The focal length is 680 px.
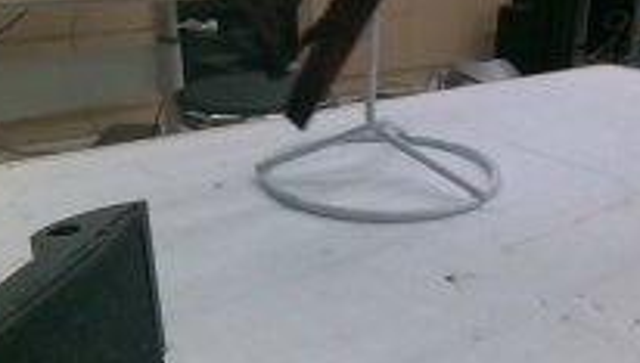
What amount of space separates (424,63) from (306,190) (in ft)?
10.269

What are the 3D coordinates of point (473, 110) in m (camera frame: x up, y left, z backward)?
(0.057, -0.124, -0.531)

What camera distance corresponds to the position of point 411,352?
227 millimetres

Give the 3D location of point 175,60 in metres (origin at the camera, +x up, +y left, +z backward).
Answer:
(0.351, 0.410, -2.041)

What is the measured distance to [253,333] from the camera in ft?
0.791

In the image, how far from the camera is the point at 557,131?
47.5 cm

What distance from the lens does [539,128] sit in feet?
1.578

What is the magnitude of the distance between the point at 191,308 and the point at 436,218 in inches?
5.16

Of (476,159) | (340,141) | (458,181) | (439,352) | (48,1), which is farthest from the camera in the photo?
(48,1)

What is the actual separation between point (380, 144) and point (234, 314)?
8.63 inches

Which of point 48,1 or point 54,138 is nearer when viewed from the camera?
point 48,1

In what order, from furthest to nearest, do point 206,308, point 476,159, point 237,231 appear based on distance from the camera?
1. point 476,159
2. point 237,231
3. point 206,308

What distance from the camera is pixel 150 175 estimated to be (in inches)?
15.50

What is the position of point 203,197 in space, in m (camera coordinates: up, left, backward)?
(-0.008, 0.059, -0.363)

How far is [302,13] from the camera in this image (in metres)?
2.961

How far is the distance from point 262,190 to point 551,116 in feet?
0.852

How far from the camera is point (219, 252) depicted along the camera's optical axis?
30.1 centimetres

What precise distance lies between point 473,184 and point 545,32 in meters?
2.433

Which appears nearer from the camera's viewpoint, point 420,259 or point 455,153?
point 420,259

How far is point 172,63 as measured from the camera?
203.1 cm

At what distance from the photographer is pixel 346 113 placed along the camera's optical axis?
0.518 meters

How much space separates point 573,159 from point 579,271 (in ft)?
0.517

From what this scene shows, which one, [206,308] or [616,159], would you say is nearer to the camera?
[206,308]
